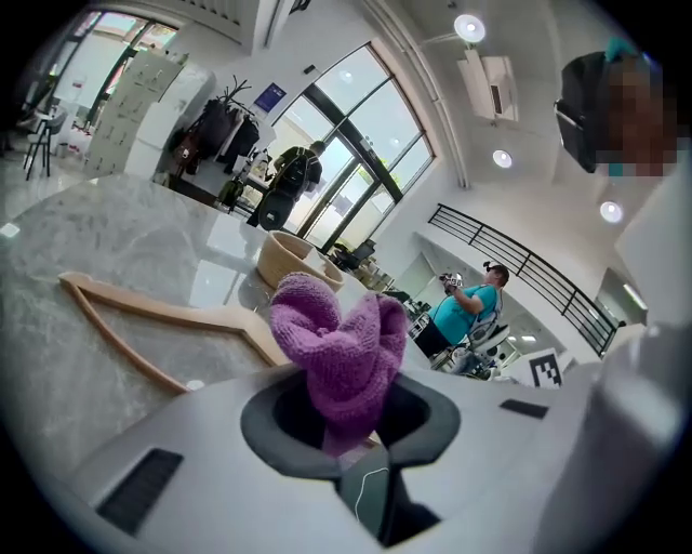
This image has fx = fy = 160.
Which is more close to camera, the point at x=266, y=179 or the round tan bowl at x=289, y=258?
the round tan bowl at x=289, y=258
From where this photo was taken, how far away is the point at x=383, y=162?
3.57 meters
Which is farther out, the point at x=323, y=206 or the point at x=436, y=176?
the point at x=436, y=176
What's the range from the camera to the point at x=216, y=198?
2.11 meters
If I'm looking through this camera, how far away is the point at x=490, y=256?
3.41 meters
